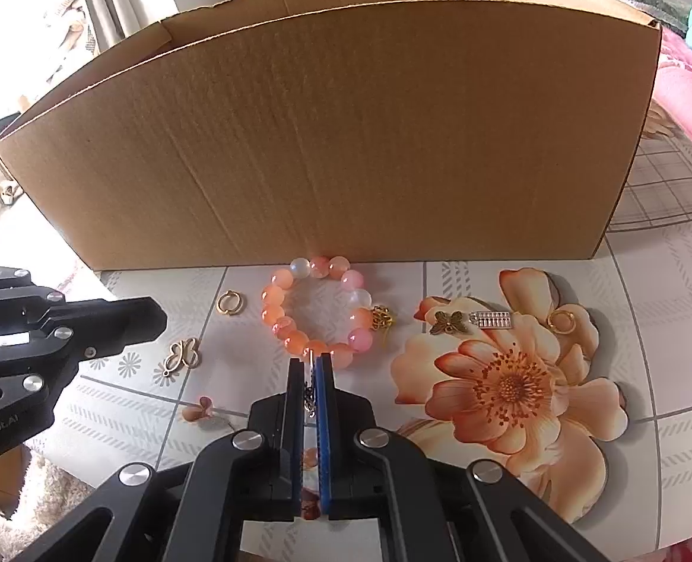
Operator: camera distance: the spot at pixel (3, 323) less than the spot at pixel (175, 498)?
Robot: No
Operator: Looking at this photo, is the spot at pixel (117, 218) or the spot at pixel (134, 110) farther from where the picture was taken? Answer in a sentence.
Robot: Measured from the camera, the farther of the spot at pixel (117, 218) and the spot at pixel (134, 110) is the spot at pixel (117, 218).
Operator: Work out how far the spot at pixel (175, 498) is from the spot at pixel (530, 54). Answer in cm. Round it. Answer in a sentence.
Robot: Measured point to point, the spot at pixel (175, 498) and the spot at pixel (530, 54) are 14 centimeters apart.
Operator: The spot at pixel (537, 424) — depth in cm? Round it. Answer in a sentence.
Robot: The depth at the spot at pixel (537, 424) is 11 centimeters.
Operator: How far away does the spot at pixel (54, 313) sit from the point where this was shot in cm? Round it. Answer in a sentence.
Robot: The spot at pixel (54, 313) has a depth from the camera of 11 centimeters.
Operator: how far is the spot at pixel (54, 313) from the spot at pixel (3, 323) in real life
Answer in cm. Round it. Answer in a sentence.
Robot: The spot at pixel (3, 323) and the spot at pixel (54, 313) are 3 centimeters apart.
